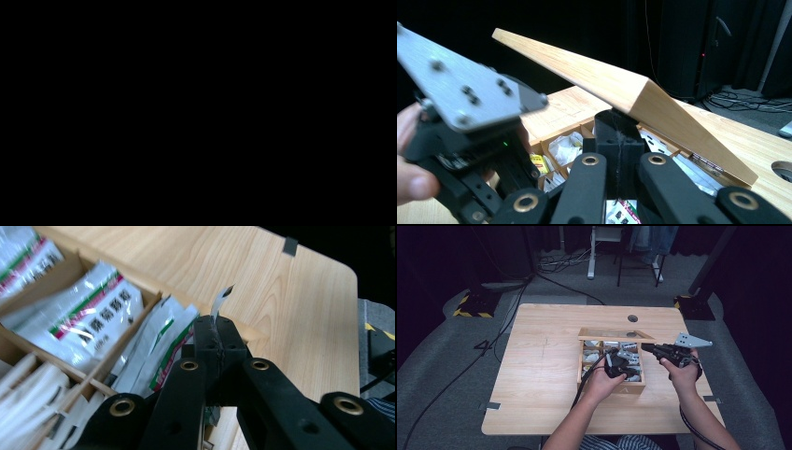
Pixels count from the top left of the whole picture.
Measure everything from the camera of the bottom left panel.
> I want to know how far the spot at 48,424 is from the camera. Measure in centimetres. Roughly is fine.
9 cm
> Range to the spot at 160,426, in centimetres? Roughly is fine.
5 cm
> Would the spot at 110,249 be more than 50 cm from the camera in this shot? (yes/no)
No
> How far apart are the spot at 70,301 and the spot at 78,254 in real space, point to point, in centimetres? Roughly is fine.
5 cm
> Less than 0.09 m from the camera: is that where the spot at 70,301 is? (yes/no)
No
